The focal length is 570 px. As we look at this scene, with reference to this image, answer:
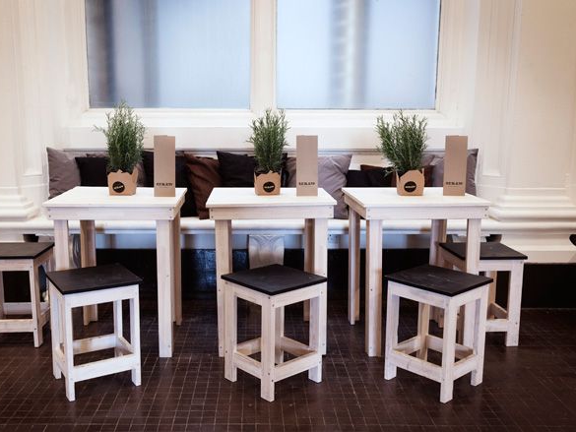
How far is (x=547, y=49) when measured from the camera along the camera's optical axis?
381 centimetres

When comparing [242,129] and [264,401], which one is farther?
[242,129]

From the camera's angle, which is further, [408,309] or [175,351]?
[408,309]

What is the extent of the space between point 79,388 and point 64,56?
270cm

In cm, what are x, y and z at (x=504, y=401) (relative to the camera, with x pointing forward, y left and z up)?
(262, -98, -84)

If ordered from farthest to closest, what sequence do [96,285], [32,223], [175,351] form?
[32,223], [175,351], [96,285]

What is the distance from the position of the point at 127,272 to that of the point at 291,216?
2.86 feet

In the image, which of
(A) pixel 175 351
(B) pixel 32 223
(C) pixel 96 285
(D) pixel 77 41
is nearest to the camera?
(C) pixel 96 285

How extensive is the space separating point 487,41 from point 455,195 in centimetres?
153

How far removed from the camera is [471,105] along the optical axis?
435 centimetres

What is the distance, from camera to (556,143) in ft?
12.8

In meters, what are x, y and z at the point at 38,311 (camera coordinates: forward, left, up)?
(3.09, 1.38, -0.53)

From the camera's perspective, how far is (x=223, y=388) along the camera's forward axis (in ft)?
8.76

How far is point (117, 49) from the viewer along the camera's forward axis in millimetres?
4473

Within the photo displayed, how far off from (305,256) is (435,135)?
1.56 meters

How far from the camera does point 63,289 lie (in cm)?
247

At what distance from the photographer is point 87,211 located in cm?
288

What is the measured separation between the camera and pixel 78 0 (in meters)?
4.36

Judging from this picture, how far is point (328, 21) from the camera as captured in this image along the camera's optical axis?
454 cm

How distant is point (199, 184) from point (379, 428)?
89.4 inches

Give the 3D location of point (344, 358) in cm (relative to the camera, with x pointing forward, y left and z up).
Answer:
(303, -30, -76)

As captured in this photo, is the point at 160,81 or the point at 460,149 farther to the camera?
the point at 160,81

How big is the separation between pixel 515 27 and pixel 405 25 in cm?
97
